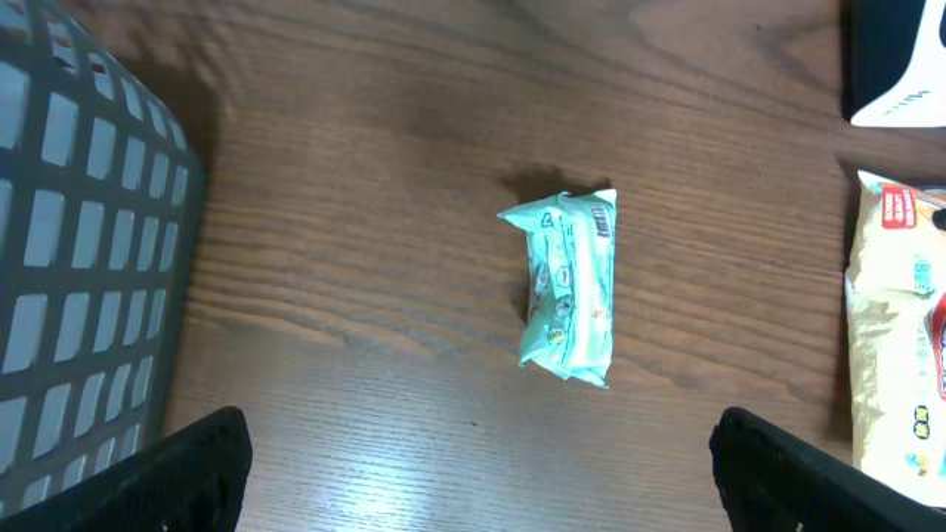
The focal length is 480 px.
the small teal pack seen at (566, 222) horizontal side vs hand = right
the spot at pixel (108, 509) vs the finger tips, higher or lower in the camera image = lower
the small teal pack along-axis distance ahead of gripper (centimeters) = 19.3
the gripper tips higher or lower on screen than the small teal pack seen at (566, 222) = lower
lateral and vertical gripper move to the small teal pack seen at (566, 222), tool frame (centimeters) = 5.3 to the right, 2.8 down
